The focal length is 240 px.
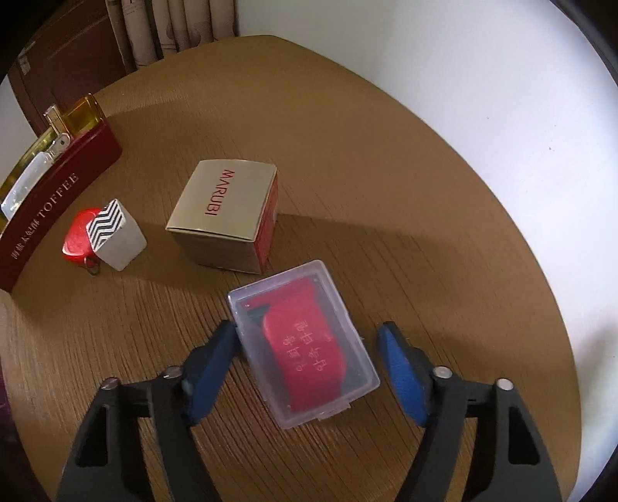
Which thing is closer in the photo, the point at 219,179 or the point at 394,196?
the point at 219,179

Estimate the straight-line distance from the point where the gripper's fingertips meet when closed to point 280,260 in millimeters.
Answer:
41

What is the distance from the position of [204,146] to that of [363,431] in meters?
0.226

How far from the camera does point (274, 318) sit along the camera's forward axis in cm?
9.7

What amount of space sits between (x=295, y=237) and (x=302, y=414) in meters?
0.094

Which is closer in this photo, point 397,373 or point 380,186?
point 397,373

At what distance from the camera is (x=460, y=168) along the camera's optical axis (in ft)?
0.586

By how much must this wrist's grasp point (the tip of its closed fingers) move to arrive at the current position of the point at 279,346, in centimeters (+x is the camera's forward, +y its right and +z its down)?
(-3.7, -1.2, -0.2)

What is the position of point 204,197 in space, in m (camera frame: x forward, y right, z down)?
(0.093, -0.045, -0.029)

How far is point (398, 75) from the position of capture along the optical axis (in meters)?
0.202

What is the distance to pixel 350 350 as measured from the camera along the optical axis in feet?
0.308

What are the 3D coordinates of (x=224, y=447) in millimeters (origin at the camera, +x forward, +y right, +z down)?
(88, -42, 95)

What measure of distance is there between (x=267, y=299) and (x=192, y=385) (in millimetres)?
49

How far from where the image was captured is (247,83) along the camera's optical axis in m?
0.213

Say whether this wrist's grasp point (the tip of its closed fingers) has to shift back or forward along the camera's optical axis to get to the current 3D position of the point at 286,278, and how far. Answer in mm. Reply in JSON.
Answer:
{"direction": "back", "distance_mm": 24}

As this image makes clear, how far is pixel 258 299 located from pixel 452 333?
11.3 cm

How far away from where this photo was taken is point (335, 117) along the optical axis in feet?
0.616

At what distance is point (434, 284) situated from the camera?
0.130 meters

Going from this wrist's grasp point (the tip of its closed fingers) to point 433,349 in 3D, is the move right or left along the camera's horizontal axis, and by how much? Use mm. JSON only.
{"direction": "right", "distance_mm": 72}

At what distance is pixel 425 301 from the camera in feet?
0.411

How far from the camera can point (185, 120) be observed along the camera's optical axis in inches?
7.08

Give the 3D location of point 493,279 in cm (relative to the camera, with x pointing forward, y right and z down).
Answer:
(13.4, 13.9, 1.2)

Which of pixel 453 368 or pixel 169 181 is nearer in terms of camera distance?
pixel 453 368

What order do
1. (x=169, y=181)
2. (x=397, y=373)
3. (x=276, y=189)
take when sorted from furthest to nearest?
1. (x=169, y=181)
2. (x=276, y=189)
3. (x=397, y=373)

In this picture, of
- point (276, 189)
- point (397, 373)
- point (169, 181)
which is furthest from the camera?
point (169, 181)

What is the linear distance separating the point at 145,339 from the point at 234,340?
0.190ft

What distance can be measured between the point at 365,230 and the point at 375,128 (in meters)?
0.118
